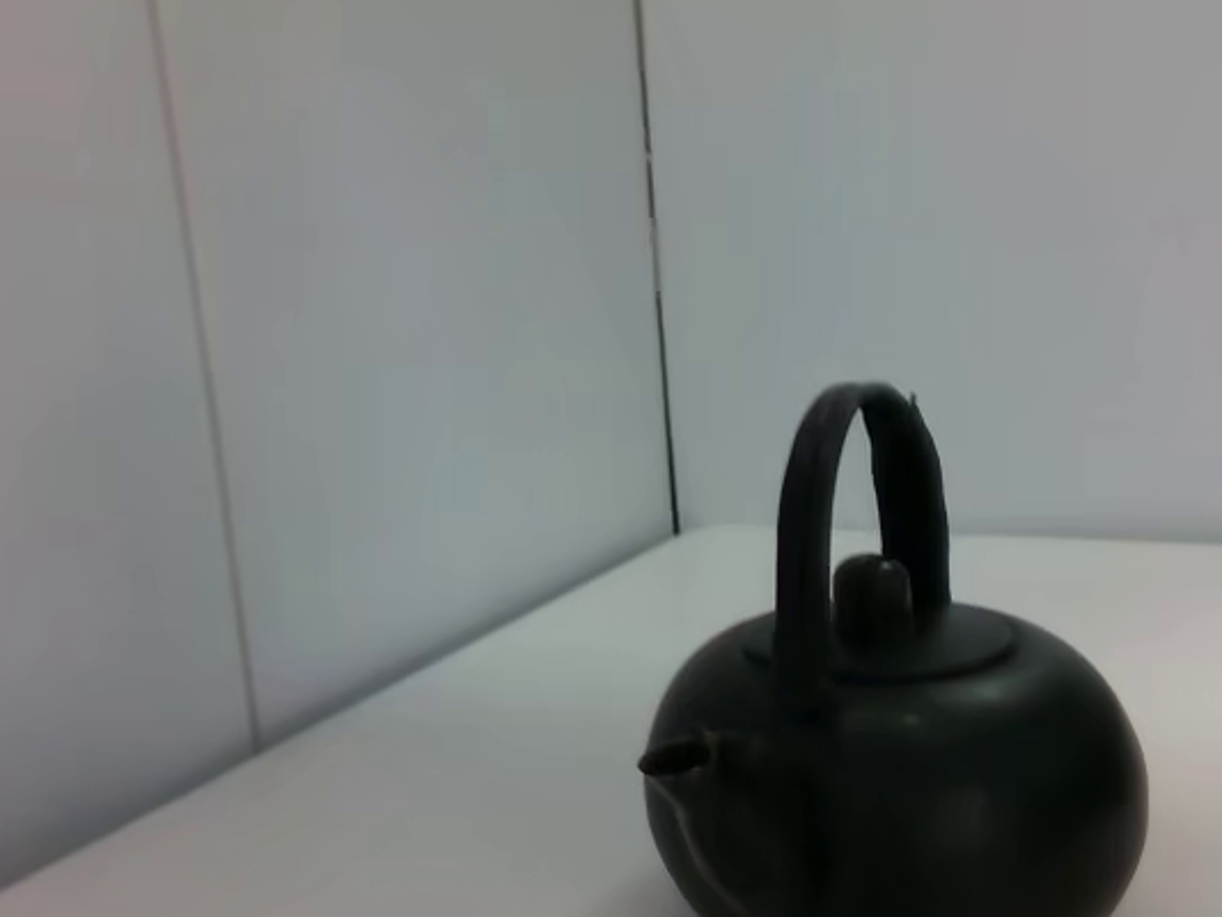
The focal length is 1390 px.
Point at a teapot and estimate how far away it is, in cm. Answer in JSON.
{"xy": [902, 810], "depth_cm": 34.2}
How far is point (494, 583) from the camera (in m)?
0.772
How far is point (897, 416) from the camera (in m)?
0.399
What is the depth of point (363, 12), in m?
0.665
